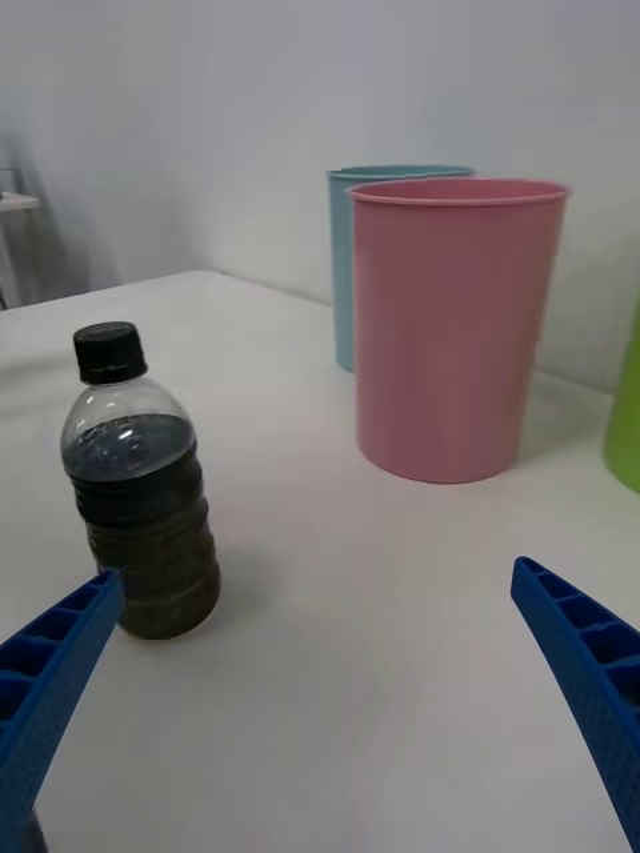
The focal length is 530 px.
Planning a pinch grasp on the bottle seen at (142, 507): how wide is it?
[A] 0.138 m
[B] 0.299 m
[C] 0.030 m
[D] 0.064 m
D
